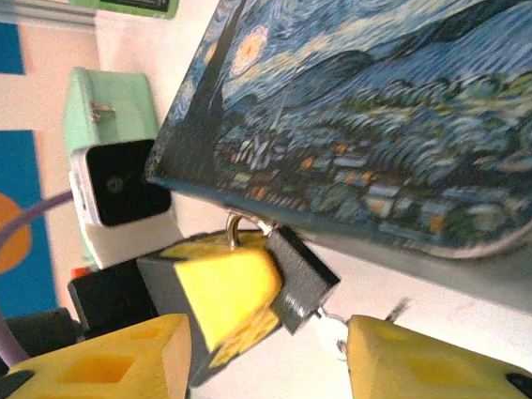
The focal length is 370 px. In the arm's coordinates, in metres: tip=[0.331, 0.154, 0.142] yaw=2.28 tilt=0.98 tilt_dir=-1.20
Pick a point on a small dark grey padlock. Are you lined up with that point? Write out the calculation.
Small dark grey padlock: at (299, 274)
Spot straight below the gripper: (501, 244)
Offset right in the image ≈ -0.021 m
Offset up in the image ≈ 0.003 m
Image right, in the arm's axes = (cos(yaw), sin(yaw)) = (cos(2.28), sin(2.28)) = (-0.651, 0.759)
Image up, in the arm's axes = (-sin(yaw), cos(yaw)) = (-0.759, -0.651)
Move = offset right × image right + offset up × image up = -0.021 × (-0.651, 0.759) + 0.003 × (-0.759, -0.651) = (0.011, -0.018) m
New position = tip + move = (0.331, 0.154) + (0.011, -0.018) = (0.342, 0.136) m
Length of the move = √(0.011² + (-0.018)²) = 0.021 m
Lined up (within 0.02 m)? 0.021 ≥ 0.02, so no
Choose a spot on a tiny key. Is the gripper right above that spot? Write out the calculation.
Tiny key: at (333, 329)
Spot straight below the gripper: (501, 244)
Offset right in the image ≈ -0.013 m
Offset up in the image ≈ -0.017 m
Image right, in the arm's axes = (cos(yaw), sin(yaw)) = (cos(2.28), sin(2.28)) = (-0.651, 0.759)
Image up, in the arm's axes = (-sin(yaw), cos(yaw)) = (-0.759, -0.651)
Move = offset right × image right + offset up × image up = -0.013 × (-0.651, 0.759) + (-0.017) × (-0.759, -0.651) = (0.021, 0.001) m
New position = tip + move = (0.331, 0.154) + (0.021, 0.001) = (0.352, 0.155) m
Length of the move = √(0.021² + 0.001²) = 0.021 m
Lined up (within 0.02 m)? 0.021 ≥ 0.02, so no
